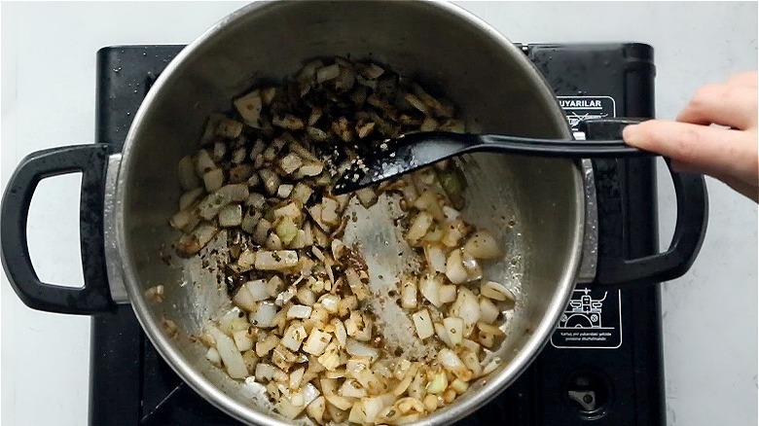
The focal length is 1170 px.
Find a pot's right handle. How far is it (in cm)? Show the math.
Position in the image: (681, 237)
Edges: (638, 121), (650, 282)
Size in pixels = √((650 - 638)² + (282 - 121)²) = 161 px
Real size ≈ 8.0 cm
Distance = focal length · real size / size in pixels = 1170 · 8.0 / 161 = 58.1 cm
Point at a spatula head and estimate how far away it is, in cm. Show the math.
Position in the image: (398, 159)
Edges: (333, 187), (462, 138)
Size in pixels = √((462 - 333)² + (187 - 138)²) = 138 px
Real size ≈ 7.4 cm
Distance = focal length · real size / size in pixels = 1170 · 7.4 / 138 = 62.7 cm
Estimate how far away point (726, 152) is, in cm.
51.6
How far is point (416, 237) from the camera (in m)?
0.66
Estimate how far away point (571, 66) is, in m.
0.64
